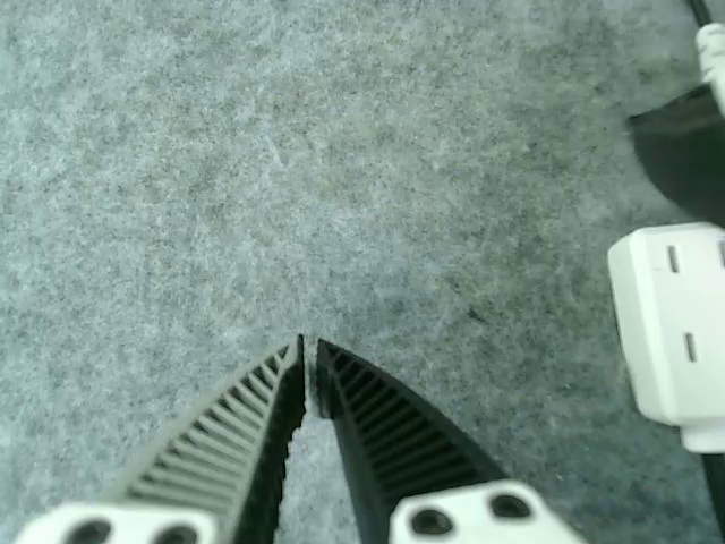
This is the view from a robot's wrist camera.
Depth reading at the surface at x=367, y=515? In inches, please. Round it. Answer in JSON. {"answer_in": 3}
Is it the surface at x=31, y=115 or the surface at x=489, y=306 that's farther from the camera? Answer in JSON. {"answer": "surface at x=31, y=115"}
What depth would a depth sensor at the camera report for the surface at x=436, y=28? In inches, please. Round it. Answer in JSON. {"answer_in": 7}
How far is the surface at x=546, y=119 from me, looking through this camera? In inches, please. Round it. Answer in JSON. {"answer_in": 6}
